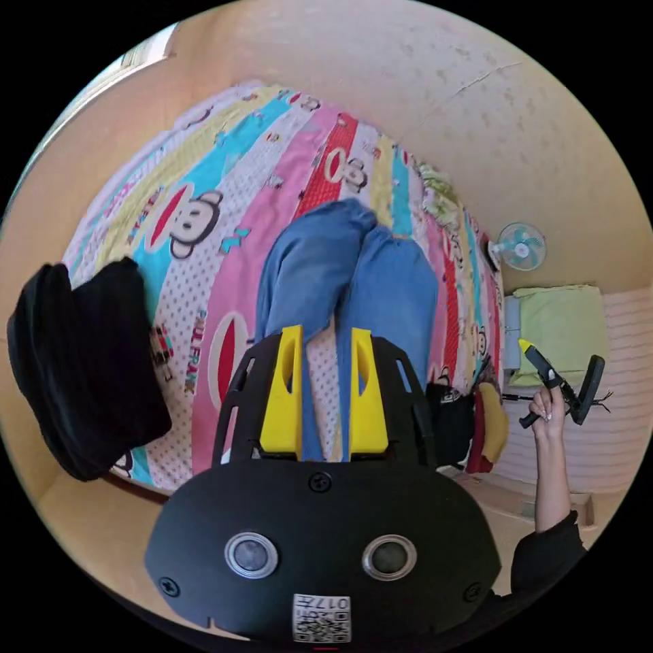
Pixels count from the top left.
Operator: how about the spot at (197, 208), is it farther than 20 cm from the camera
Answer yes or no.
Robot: yes
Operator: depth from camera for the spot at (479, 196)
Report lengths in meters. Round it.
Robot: From the viewpoint of this photo, the spot at (479, 196) is 0.85 m away.
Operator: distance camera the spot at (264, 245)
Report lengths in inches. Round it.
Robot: Measured from the camera, the spot at (264, 245) is 16 in away.
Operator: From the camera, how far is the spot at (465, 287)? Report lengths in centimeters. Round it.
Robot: The camera sees the spot at (465, 287) at a depth of 80 cm.
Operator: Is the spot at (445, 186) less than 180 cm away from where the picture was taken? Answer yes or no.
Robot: yes
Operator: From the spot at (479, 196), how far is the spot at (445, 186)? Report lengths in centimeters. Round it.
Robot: Measured point to point, the spot at (479, 196) and the spot at (445, 186) are 39 cm apart.
